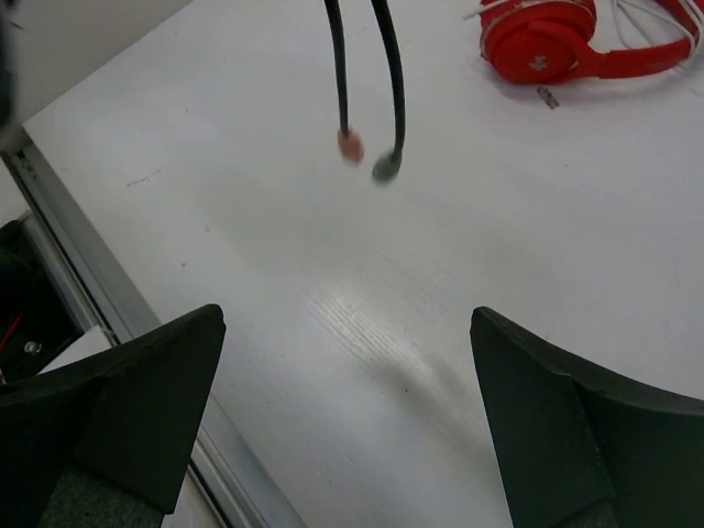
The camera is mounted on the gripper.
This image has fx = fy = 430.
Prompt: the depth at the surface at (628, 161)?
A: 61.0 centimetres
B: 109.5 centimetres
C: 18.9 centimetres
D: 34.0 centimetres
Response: D

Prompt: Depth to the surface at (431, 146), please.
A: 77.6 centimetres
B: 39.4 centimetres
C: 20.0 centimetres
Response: B

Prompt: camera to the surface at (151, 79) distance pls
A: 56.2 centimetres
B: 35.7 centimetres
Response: A

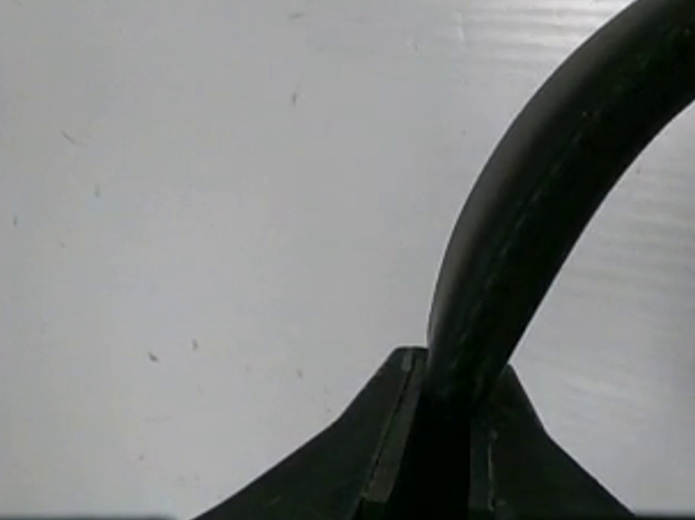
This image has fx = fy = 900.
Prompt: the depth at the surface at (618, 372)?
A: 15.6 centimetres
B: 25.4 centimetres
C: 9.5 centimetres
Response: B

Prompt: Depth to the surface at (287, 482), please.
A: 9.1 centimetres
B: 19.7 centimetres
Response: A

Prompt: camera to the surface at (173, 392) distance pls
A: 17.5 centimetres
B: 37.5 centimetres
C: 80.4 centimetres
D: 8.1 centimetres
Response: B

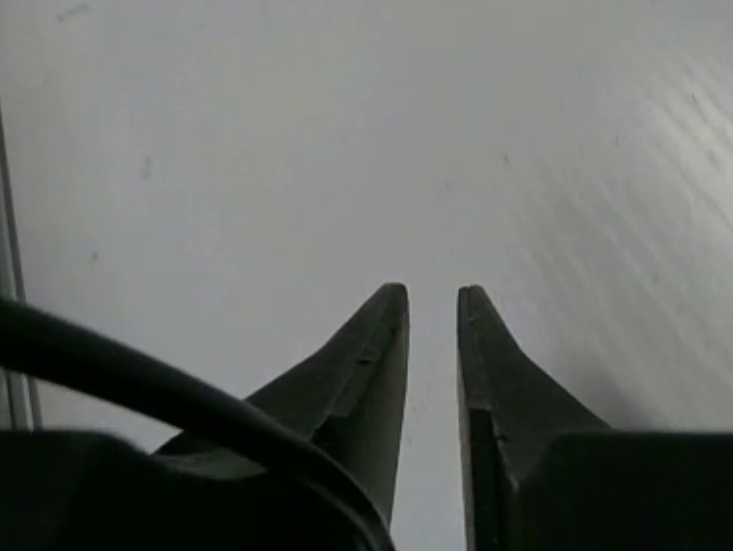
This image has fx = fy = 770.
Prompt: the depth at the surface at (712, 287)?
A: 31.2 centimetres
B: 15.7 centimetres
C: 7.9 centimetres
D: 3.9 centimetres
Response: B

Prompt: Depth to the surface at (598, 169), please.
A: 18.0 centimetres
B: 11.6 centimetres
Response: A

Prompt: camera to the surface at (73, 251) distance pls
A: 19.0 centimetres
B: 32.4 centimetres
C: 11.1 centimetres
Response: B

